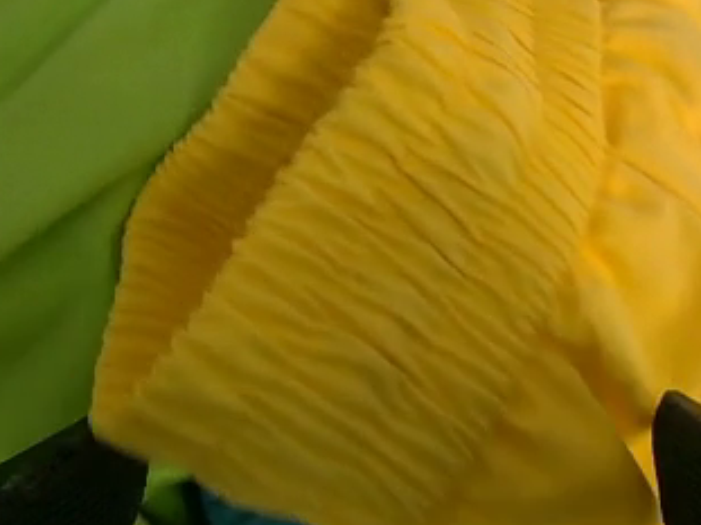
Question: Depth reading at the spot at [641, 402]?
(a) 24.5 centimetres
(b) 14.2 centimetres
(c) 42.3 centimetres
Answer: (b) 14.2 centimetres

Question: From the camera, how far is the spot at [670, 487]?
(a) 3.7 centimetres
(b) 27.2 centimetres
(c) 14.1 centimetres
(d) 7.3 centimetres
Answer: (c) 14.1 centimetres

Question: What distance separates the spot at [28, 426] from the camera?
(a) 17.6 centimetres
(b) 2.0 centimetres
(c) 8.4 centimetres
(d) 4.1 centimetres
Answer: (a) 17.6 centimetres

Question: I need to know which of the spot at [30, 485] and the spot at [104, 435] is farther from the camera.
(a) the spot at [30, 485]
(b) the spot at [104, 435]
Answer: (b) the spot at [104, 435]

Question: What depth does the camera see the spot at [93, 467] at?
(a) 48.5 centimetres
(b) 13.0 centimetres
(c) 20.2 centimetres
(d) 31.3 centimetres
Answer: (b) 13.0 centimetres

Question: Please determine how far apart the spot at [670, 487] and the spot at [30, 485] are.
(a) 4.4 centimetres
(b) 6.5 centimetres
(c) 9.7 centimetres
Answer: (c) 9.7 centimetres

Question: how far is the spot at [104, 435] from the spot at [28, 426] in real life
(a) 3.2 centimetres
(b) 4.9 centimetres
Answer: (b) 4.9 centimetres

